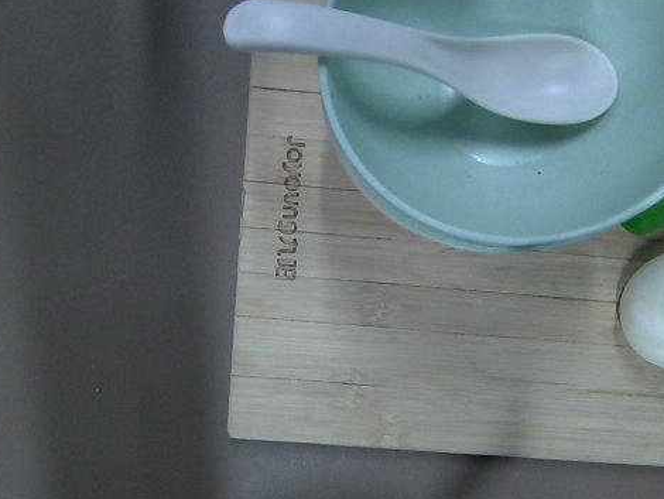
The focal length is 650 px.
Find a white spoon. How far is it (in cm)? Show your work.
Location: (527, 78)
Edges: (225, 38), (616, 87)
Size in the image = √((616 − 225)² + (87 − 38)²) = 394 px
Physical size ≈ 15.0 cm
Distance = focal length × physical size / size in the image = 650 × 15.0 / 394 = 24.7 cm
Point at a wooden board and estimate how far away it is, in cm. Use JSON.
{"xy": [401, 341], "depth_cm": 33.1}
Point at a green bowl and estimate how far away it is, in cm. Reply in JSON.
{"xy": [473, 178], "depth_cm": 26.2}
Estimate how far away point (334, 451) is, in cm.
34.9
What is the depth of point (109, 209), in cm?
33.0
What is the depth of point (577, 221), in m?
0.224
